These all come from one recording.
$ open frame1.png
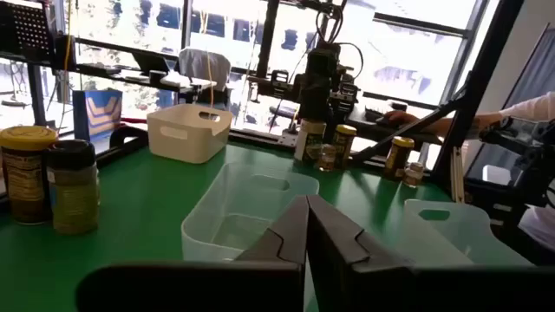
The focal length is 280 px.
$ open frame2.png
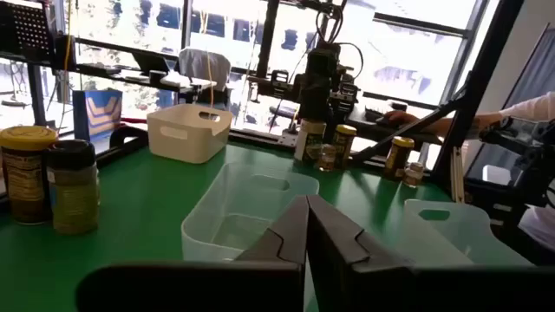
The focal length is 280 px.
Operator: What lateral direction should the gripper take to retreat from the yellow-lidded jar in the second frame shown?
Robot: right
